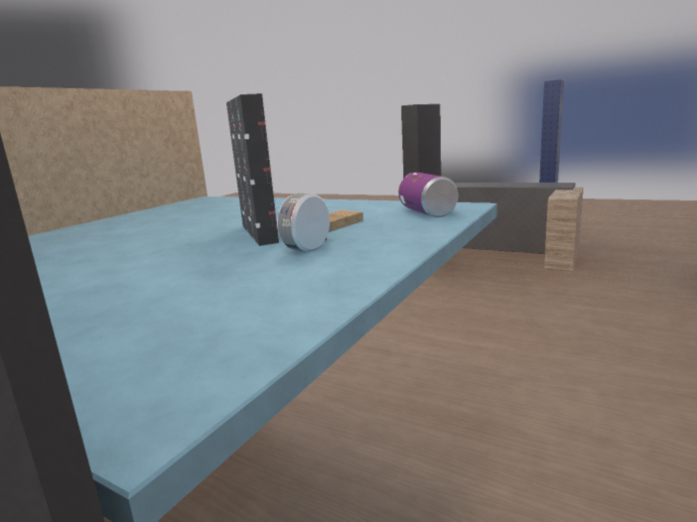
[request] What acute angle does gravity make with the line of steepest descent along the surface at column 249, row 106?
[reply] 0 deg
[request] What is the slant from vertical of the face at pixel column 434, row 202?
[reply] 0 deg
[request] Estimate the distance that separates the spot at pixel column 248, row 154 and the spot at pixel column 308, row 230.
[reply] 15.3 centimeters
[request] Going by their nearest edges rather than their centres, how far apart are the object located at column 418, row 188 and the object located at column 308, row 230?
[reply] 20.5 centimeters
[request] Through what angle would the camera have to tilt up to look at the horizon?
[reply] 17 deg
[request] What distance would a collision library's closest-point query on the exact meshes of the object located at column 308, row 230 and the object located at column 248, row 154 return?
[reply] 5.4 centimeters
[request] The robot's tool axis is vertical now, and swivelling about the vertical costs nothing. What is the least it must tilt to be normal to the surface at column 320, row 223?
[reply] 90 deg
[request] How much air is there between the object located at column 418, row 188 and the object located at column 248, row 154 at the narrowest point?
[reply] 26.6 centimeters
